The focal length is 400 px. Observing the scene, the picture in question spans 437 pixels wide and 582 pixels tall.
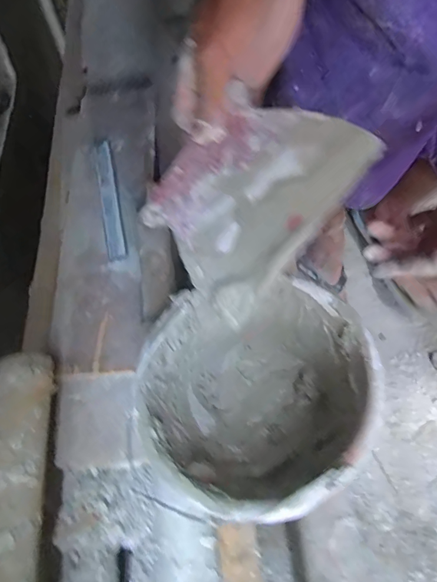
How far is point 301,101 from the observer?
464 mm

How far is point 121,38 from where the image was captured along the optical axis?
3.856 feet

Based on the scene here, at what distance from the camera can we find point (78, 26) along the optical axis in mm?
1231

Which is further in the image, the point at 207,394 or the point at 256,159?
the point at 207,394

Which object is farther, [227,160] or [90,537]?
[90,537]

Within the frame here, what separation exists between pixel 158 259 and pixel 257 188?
0.342 m

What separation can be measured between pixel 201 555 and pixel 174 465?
0.491ft

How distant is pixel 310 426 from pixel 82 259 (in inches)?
19.09

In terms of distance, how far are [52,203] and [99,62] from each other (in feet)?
1.807

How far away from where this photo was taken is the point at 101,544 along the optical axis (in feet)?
1.751

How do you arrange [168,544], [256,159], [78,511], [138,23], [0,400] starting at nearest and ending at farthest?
[256,159] < [168,544] < [0,400] < [78,511] < [138,23]

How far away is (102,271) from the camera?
2.315 feet

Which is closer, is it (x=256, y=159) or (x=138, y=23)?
(x=256, y=159)

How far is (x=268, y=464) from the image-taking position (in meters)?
0.483

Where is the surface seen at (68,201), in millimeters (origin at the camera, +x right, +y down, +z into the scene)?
(-304, -181, 801)

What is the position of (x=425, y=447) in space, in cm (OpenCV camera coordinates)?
(32.0, 24.2, 61.2)

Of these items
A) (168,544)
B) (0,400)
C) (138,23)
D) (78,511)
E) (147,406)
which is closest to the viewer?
(147,406)

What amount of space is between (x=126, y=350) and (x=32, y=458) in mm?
197

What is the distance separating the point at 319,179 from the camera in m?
0.291

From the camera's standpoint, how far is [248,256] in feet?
1.017

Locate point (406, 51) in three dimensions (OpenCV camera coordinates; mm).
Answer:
(165, -210, 346)

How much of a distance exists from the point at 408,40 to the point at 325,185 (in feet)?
0.554

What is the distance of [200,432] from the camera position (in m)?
0.494
